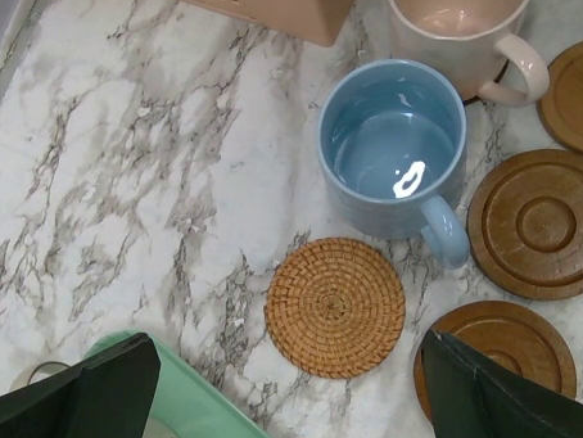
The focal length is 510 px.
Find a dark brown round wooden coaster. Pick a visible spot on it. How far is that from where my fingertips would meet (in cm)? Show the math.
Where the fingertips would meet: at (288, 344), depth ≈ 14.9 cm
Dark brown round wooden coaster: at (548, 217), depth ≈ 36.0 cm
Forward = object depth - fingertip depth = 36.0 - 14.9 = 21.1 cm
Right of the fingertips ≈ 17.7 cm
Down from the fingertips ≈ -6.4 cm
Straight-line distance = √(forward² + right² + down²) = √(21.1² + 17.7² + (-6.4)²) = 28.3 cm
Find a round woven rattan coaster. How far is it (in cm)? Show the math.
Position in the image: (335, 306)
Edge pixels: (265, 308), (403, 308)
Span in pixels = 403 - 265 = 138 px
Real span ≈ 10.6 cm
Depth = focal length × real span / span in pixels = 510 × 10.6 / 138 = 39.2 cm
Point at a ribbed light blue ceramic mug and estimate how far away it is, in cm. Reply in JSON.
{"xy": [392, 132], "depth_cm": 37.4}
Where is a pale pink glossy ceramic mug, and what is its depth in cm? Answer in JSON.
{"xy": [457, 17], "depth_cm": 38.5}
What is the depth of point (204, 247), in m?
0.41
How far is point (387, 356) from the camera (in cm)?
37.5
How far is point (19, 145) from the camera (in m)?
0.46
